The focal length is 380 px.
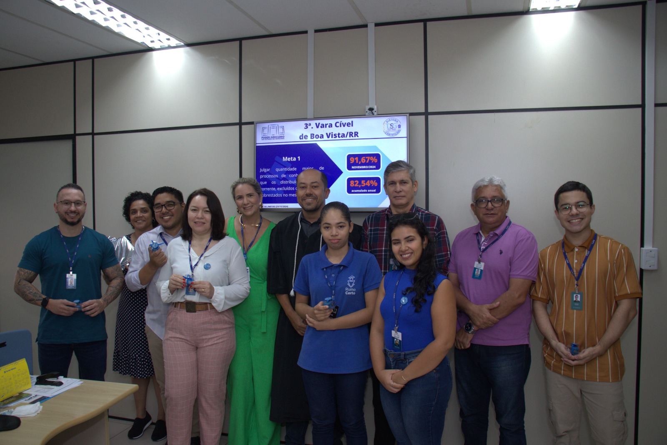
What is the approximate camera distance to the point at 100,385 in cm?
194

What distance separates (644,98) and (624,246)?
118 cm

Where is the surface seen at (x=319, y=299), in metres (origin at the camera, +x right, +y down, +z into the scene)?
(-0.08, 0.43, 2.15)

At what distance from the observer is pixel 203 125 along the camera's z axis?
133 inches

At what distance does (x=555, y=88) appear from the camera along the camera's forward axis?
2744mm

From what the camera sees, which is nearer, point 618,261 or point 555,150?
point 618,261

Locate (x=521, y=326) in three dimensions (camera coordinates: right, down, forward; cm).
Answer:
(110, 61, 224)

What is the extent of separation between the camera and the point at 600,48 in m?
2.67

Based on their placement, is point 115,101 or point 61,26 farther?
point 115,101

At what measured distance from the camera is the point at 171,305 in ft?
8.18

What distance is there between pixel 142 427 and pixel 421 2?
393 centimetres

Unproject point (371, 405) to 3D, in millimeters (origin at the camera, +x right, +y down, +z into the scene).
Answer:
(291, 1395, 2920)

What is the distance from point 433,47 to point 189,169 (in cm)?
229

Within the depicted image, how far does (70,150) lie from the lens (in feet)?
12.4

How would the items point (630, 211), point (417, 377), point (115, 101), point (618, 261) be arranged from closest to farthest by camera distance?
point (417, 377), point (618, 261), point (630, 211), point (115, 101)

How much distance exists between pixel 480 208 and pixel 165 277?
6.72 ft

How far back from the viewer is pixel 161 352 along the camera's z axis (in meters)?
2.86

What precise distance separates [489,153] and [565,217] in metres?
0.82

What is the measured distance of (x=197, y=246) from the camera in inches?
97.7

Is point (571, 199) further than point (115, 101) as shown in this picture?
No

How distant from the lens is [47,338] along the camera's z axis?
2568 millimetres

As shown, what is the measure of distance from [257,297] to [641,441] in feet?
9.19

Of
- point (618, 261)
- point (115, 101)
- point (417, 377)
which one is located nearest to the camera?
point (417, 377)
